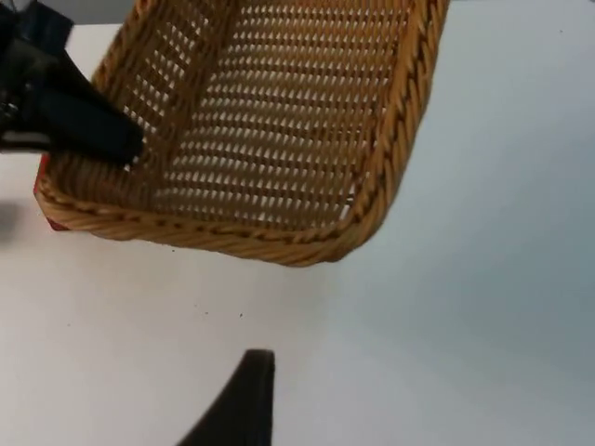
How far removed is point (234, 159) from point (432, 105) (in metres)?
0.327

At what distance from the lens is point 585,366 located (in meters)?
0.433

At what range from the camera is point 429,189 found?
544mm

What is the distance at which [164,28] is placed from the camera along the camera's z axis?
38.8 cm

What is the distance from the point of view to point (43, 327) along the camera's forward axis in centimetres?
45.1

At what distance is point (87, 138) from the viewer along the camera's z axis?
12.49 inches

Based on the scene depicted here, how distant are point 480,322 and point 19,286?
1.239ft

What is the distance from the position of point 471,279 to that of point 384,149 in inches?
9.69

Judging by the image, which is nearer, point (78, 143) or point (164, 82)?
point (78, 143)

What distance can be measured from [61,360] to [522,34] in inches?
24.75

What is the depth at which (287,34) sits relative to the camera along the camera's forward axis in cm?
42.6

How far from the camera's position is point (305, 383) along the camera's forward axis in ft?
1.390

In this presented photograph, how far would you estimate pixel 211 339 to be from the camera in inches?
17.51

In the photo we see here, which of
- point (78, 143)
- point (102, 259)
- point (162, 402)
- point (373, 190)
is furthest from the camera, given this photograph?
point (102, 259)

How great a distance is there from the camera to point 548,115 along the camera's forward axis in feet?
2.001

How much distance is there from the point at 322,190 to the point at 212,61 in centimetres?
14.9

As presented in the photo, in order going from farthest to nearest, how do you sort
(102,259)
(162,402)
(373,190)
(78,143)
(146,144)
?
(102,259), (162,402), (146,144), (78,143), (373,190)

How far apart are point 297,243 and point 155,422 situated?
217mm

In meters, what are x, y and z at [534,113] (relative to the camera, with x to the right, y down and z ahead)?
(0.254, -0.134, 0.612)

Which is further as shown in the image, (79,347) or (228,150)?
(79,347)

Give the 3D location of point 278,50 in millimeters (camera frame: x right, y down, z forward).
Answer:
(-13, -139, 420)

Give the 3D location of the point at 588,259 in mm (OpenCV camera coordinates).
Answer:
(252, 18, 494)

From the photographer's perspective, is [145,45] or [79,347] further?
[79,347]
